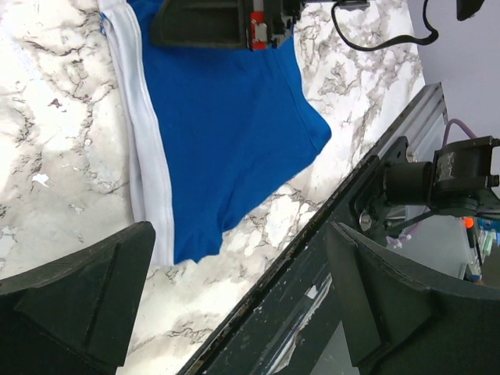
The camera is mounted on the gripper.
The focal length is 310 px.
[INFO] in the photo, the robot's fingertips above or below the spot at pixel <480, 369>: above
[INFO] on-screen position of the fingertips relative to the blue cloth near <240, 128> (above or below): below
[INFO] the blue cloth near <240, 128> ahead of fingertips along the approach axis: 13.7 cm
